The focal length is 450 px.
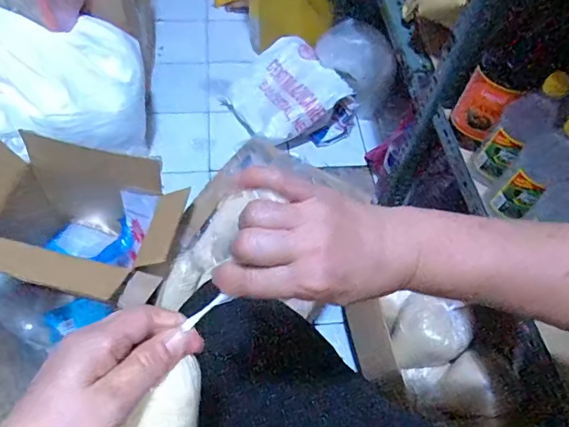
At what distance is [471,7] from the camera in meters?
0.592

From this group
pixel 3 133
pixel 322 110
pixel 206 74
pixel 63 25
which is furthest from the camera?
pixel 206 74

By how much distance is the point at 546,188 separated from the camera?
528 millimetres

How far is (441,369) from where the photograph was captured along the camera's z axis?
2.406 feet

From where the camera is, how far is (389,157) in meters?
0.921

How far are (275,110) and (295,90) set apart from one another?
7.0cm

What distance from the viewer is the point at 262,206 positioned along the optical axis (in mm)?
272

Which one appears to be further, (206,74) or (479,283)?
(206,74)

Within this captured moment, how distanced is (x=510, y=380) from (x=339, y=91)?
0.694 m

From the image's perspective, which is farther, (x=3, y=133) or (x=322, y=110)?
(x=322, y=110)

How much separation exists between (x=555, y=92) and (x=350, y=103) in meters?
0.613

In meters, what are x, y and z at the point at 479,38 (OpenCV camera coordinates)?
(0.255, -0.229, 0.590)

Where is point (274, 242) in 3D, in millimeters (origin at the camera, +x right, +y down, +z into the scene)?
(-6, 17, 265)

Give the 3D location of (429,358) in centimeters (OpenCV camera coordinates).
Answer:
(23.5, 23.4, 72.9)

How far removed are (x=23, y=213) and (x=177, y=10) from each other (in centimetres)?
87.2

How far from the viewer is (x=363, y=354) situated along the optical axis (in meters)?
0.823

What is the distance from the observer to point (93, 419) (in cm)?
23.9

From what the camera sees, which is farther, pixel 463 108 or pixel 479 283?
pixel 463 108

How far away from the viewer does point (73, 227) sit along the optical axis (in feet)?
3.018

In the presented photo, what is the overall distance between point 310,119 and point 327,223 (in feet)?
2.773

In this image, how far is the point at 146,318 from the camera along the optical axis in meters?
0.276

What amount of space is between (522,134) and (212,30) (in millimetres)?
1060

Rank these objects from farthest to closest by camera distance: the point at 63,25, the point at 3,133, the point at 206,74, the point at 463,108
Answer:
the point at 206,74 → the point at 63,25 → the point at 3,133 → the point at 463,108
